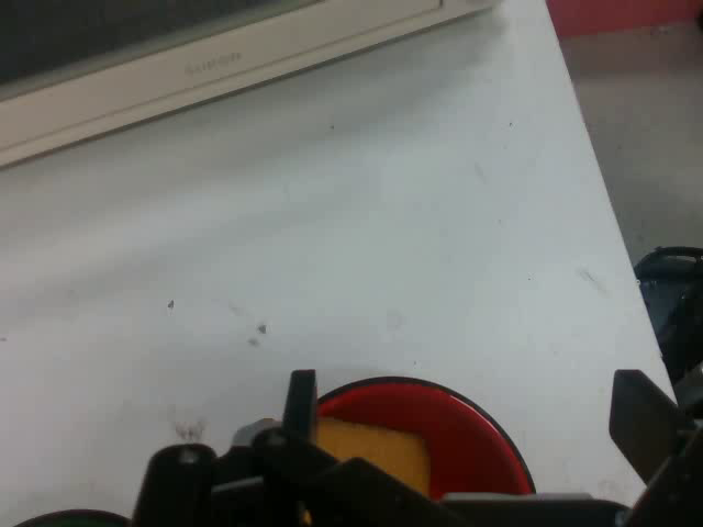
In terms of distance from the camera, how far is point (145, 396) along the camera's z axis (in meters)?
0.459

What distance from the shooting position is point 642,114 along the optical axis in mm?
1238

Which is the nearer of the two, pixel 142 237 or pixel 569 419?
pixel 569 419

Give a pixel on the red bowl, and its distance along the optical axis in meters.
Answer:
[472, 440], 0.400 meters

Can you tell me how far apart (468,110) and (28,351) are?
38.8cm

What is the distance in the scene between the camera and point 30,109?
0.486 meters

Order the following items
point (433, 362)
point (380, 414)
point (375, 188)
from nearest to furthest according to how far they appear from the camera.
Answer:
point (380, 414), point (433, 362), point (375, 188)

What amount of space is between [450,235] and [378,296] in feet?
0.247

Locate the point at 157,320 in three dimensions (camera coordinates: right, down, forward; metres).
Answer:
(-0.141, 0.042, 0.484)

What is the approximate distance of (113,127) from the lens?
53.0 cm

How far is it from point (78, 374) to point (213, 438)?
10.8 centimetres

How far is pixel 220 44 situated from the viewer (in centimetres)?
50.1

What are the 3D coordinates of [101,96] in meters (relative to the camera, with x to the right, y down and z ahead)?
(-0.186, -0.124, 0.499)

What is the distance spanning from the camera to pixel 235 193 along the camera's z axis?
0.530 m

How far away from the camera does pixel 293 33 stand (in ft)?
1.702

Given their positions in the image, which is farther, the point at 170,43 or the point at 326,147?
the point at 326,147

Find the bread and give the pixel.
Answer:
(374, 448)

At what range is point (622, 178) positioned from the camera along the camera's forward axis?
1179 mm

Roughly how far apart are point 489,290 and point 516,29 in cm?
26.0
